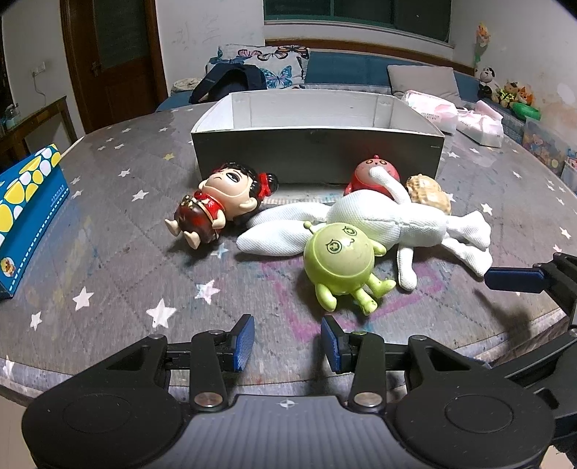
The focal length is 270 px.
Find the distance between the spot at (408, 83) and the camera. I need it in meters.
1.662 m

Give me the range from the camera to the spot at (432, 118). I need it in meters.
0.451 m

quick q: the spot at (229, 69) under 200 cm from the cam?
yes

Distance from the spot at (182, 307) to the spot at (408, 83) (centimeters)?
212.4 cm

